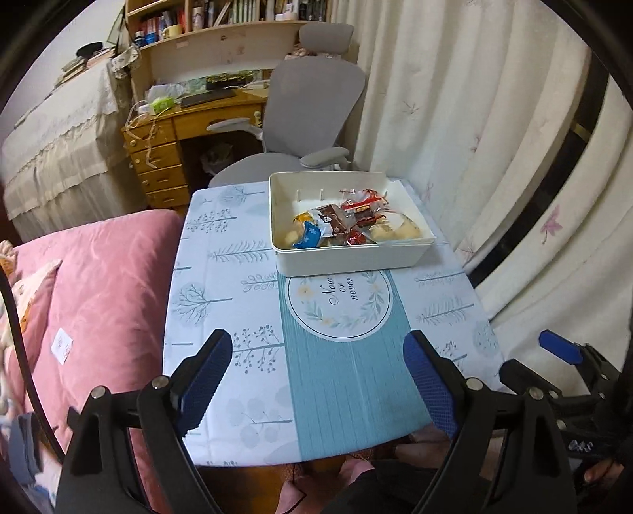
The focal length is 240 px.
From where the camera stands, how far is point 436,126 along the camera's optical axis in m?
0.518

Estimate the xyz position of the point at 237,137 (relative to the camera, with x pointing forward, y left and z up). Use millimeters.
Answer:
(1513, 563, 941)

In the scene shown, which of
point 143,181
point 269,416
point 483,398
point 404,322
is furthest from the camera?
point 143,181

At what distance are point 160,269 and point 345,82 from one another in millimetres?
933

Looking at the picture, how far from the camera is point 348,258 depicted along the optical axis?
0.434 metres

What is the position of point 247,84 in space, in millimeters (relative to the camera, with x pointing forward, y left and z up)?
(1150, 418, 1139)

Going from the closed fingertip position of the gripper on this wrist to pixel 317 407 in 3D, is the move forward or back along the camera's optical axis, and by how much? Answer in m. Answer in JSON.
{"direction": "forward", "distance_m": 0.195}

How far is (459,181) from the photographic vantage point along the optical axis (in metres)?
0.468

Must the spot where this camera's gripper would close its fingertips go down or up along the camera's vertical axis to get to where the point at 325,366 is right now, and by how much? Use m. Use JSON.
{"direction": "down", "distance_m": 0.122}

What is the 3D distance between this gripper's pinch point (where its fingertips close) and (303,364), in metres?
0.264

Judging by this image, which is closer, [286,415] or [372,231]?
[286,415]

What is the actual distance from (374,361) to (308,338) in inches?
4.57

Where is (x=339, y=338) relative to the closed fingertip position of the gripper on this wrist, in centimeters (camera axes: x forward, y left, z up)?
(26.5, -4.0, -8.4)

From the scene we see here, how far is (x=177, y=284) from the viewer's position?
1.421 feet

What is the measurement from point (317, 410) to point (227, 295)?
256 mm

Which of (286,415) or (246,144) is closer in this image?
(286,415)

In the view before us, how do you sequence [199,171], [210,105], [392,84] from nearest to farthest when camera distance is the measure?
[392,84] < [210,105] < [199,171]

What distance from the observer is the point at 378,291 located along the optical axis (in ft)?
1.501

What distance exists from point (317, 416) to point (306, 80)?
1.122 meters

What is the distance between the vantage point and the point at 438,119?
49.6cm

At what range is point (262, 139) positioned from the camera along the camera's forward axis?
1.067 meters

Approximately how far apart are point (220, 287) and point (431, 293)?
0.423 meters

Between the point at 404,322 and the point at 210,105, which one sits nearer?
the point at 404,322

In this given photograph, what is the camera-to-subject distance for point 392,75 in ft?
1.531

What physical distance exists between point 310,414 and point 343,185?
503 mm

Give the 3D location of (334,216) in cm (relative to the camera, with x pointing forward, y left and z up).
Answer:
(46.7, -3.6, 10.0)

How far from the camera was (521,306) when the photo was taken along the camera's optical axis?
345 mm
